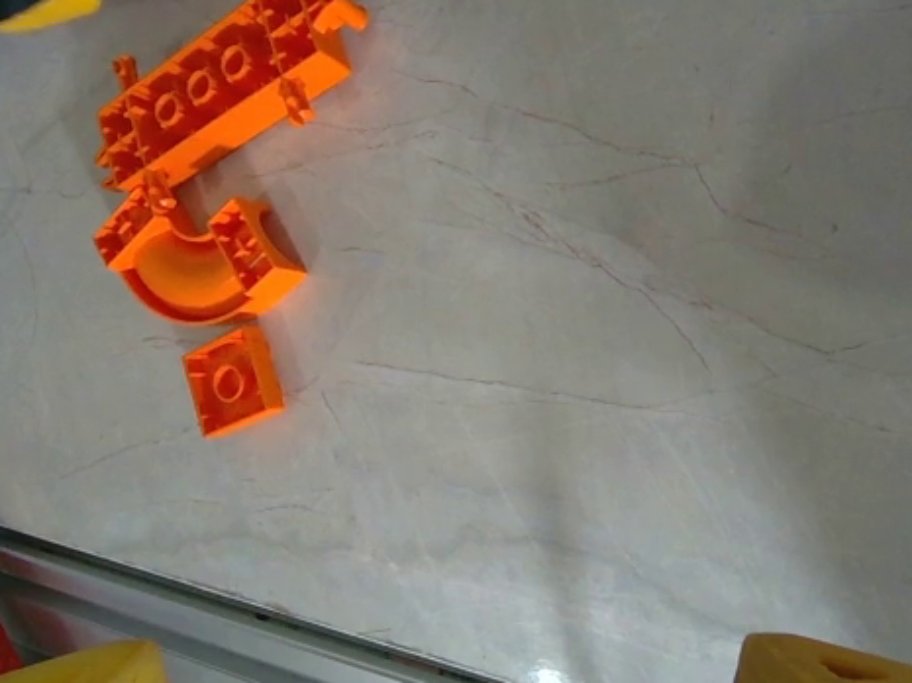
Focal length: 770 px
Q1. If the two vertical halves of the frame changed places, would the arch at 191,260 be found to the left of the centre line?
A1. no

Q2. Would it be wrong to say the gripper is to the right of the small square at 234,381 in the wrist camera image?
A2. no

